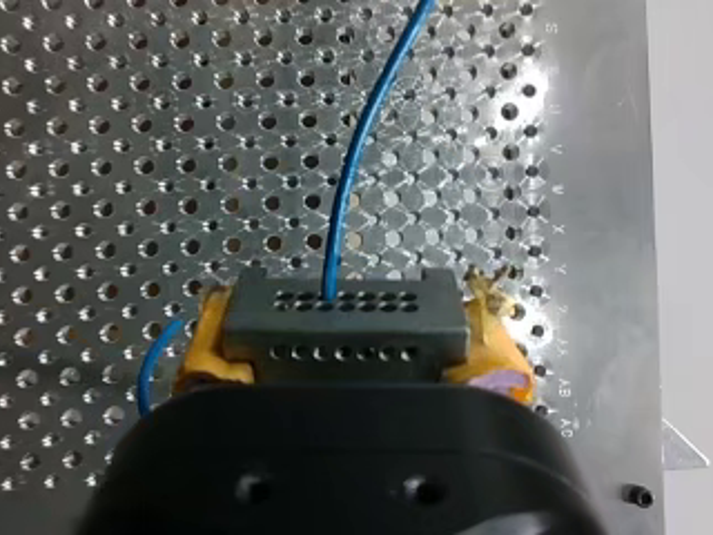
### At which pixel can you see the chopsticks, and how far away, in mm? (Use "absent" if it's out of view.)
absent

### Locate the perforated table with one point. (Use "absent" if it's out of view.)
<41, 168>

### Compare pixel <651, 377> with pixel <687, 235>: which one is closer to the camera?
pixel <651, 377>

